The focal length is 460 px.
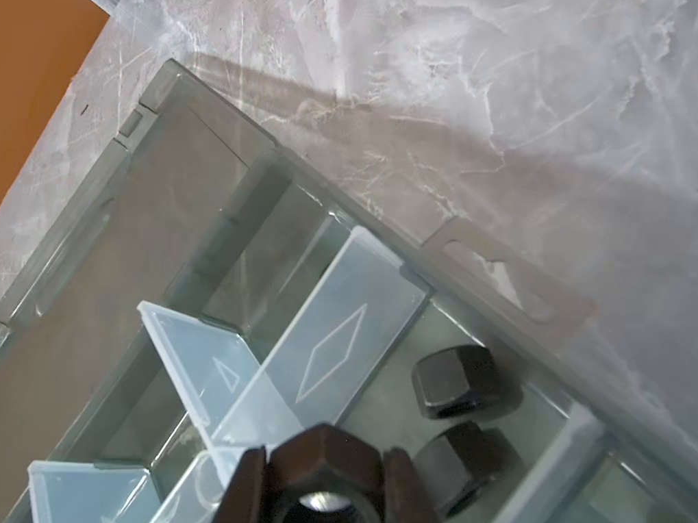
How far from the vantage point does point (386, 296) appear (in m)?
0.153

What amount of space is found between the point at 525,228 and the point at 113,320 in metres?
0.237

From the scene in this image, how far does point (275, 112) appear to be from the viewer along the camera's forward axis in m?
0.257

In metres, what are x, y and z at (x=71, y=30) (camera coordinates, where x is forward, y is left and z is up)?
(0.471, 0.307, 0.239)

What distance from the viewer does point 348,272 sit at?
0.134 m

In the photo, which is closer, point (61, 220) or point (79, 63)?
point (61, 220)

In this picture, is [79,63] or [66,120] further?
[79,63]

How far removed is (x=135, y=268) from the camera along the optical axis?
28.2cm

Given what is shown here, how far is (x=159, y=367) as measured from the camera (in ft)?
0.642

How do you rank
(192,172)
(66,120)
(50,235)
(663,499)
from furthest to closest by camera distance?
(66,120), (50,235), (192,172), (663,499)

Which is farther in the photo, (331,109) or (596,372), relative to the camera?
(331,109)

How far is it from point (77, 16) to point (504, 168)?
51.3cm

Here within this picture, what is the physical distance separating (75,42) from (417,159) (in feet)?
1.557

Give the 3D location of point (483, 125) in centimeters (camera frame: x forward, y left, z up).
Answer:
(18.4, -5.3, 5.2)

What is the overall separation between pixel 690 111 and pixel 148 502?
245 mm

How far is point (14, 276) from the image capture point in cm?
37.8

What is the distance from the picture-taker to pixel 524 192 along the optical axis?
0.550 feet

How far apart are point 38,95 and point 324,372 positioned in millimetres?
499

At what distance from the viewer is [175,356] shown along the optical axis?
0.511 ft

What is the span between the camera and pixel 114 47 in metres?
0.423

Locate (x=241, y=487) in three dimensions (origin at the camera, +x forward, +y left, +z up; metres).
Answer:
(0.084, 0.019, -0.037)

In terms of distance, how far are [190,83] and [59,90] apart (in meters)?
0.287

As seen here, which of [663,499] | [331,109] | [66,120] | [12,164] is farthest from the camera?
[12,164]
